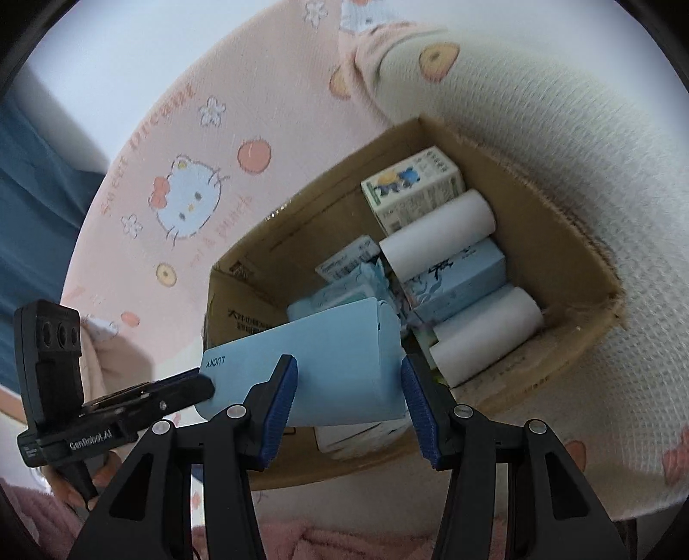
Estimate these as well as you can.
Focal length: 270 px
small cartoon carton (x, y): x=414, y=189
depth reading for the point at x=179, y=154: 38.9 cm
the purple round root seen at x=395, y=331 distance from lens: purple round root not visible
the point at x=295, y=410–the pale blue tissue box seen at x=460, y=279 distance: 18.1 cm
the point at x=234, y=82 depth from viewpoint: 33.0 cm
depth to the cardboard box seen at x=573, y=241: 11.1 cm
